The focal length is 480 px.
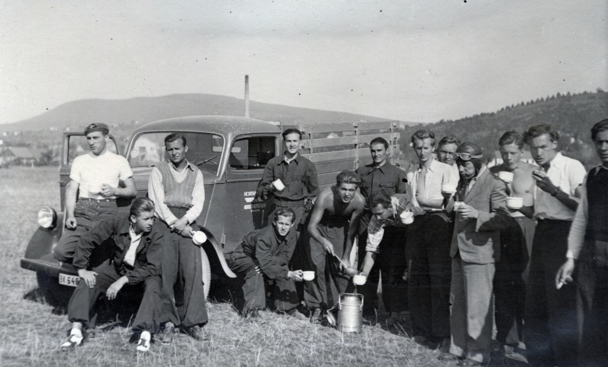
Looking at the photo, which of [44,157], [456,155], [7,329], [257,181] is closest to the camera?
[456,155]

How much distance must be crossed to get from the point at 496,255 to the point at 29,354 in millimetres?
3646

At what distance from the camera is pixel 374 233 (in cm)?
440

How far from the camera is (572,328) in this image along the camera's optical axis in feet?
10.4

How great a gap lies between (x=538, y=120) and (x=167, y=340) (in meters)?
6.42

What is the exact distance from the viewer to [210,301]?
5.25 meters

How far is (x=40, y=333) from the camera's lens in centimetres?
416

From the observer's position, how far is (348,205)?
4.49 meters

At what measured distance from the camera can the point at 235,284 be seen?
5.86 m

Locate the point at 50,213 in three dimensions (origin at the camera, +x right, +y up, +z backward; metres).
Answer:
(-2.64, -0.31, -4.97)

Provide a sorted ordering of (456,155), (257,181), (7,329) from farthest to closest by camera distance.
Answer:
(257,181) > (7,329) > (456,155)

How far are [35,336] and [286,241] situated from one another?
7.68ft

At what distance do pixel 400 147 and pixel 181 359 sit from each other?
7677 millimetres

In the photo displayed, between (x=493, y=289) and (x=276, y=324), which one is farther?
(x=276, y=324)

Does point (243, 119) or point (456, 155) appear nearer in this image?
point (456, 155)

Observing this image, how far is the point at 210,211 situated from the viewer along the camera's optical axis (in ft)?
16.8

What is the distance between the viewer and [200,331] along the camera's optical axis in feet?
13.8

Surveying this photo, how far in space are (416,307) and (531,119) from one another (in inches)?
193

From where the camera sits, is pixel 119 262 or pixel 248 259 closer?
pixel 119 262

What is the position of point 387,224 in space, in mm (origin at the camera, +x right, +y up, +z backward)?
(775, -376, -4410)

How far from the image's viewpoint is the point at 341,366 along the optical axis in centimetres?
361

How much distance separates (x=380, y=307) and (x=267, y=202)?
1.79 metres

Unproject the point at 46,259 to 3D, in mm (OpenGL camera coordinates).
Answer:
(-2588, -768, -4793)
